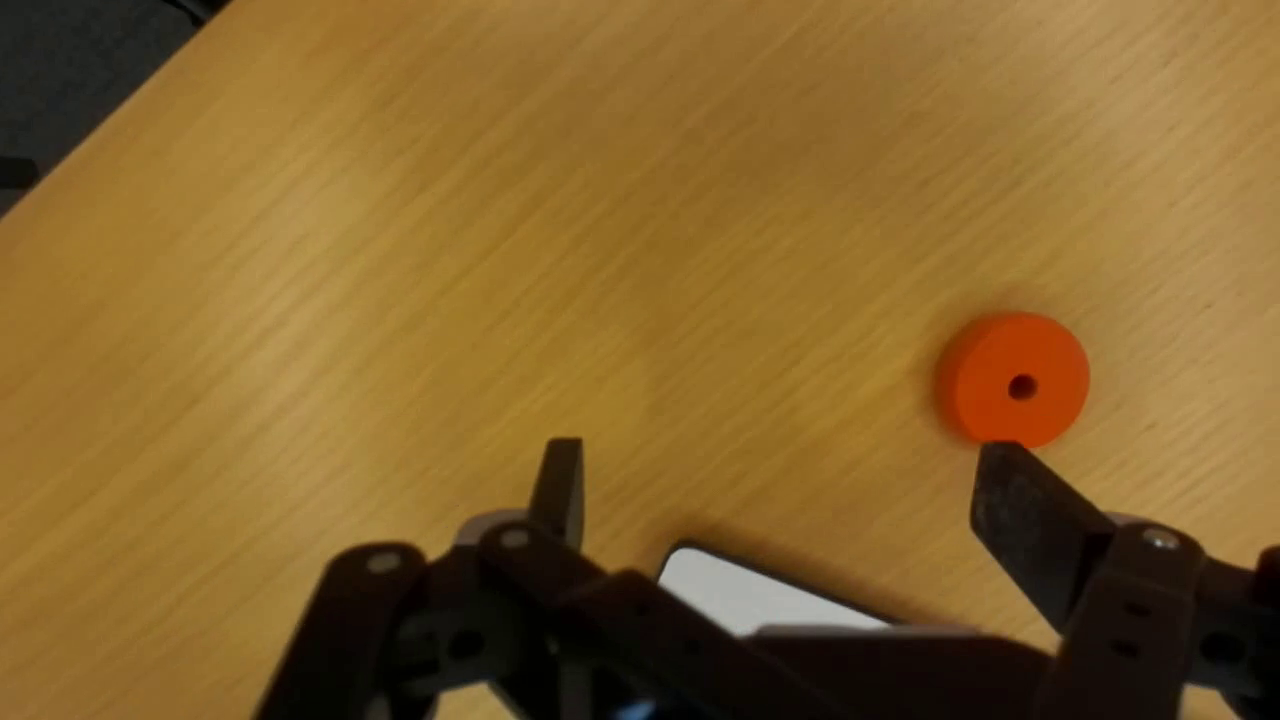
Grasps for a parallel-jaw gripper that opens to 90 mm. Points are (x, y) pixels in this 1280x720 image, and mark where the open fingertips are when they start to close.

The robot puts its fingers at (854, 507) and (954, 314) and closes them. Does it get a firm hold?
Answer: No

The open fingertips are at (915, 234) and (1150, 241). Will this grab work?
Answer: No

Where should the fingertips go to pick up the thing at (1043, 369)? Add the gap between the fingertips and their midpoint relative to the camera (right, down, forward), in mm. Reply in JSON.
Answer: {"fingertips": [[953, 473], [1064, 278]], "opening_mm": 59, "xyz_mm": [98, 4, 198]}

